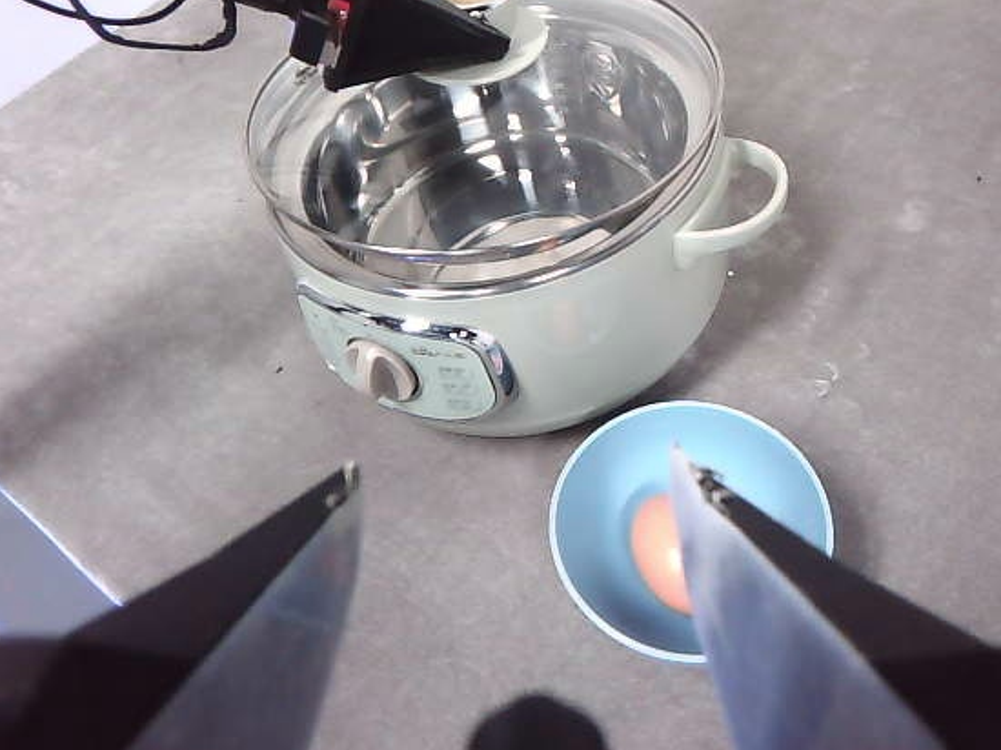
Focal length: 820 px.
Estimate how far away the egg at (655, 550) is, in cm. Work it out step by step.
Physical size ≈ 4.8 cm
Opposite edges: (647, 499), (665, 605)
Size in pixels = √((665 - 647)² + (605 - 499)²) = 108 px
Distance = focal length × physical size / size in pixels = 820 × 4.8 / 108 = 36.4 cm
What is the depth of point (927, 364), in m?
0.45
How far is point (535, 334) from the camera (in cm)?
36.9
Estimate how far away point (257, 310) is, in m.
0.56
